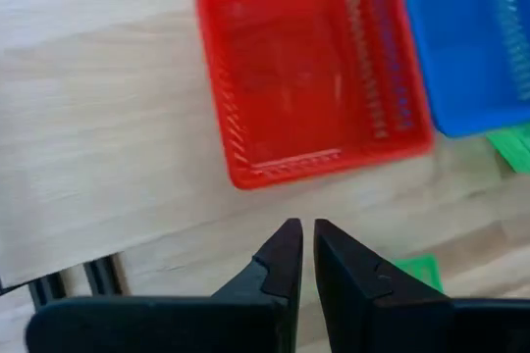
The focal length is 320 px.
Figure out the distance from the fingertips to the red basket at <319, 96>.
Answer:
Roughly 14.3 centimeters
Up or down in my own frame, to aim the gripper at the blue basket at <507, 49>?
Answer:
Up
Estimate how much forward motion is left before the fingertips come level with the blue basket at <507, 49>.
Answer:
Roughly 16.7 centimeters
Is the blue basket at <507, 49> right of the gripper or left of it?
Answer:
Right
